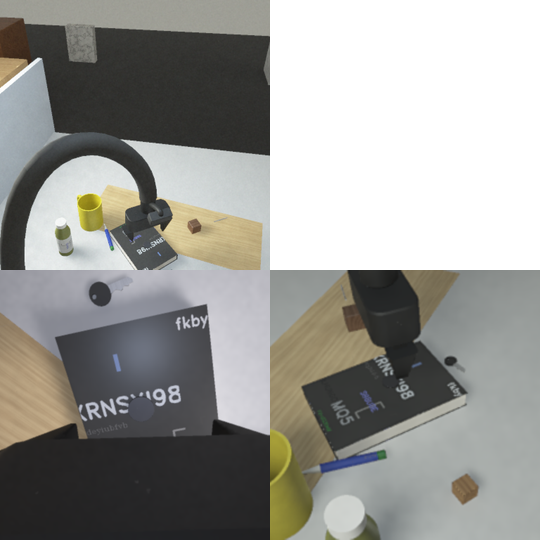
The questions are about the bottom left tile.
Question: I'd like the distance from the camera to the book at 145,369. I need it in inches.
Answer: 7.1 in

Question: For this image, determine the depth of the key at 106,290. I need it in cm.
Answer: 18.0 cm

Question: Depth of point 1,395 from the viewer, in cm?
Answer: 21.4 cm

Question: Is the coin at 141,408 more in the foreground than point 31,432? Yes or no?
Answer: Yes

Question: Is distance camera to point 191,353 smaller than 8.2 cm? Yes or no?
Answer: No

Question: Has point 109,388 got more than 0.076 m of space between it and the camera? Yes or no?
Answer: Yes

